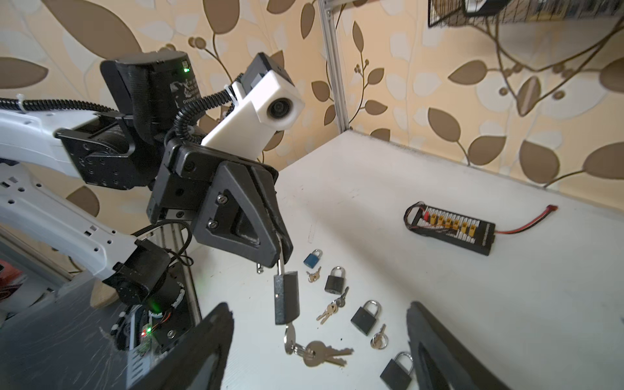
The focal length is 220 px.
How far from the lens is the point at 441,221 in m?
0.451

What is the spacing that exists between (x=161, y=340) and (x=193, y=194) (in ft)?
1.306

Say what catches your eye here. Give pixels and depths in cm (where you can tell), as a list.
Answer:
- silver key (289,332)
- small blue padlock (312,258): 47.5 cm
- red lead (521,229): 41.6 cm

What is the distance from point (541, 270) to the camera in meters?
0.362

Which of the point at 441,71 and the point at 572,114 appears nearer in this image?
the point at 572,114

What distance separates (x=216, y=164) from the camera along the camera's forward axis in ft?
0.547

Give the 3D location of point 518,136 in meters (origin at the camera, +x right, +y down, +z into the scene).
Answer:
(0.454, -0.114, 0.500)

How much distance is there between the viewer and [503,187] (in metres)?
0.513

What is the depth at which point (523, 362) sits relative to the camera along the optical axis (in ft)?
0.934

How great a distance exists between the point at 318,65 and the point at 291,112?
29.81 inches

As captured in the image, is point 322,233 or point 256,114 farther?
point 322,233

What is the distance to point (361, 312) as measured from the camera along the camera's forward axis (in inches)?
14.39

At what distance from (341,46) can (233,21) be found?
0.370 meters

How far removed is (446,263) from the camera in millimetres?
406

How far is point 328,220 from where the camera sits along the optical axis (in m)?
0.557

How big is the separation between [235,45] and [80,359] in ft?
2.533

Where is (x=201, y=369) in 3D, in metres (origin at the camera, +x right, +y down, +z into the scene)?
(-0.041, 0.058, 0.075)

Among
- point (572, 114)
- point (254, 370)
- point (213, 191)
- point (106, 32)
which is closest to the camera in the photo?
point (213, 191)
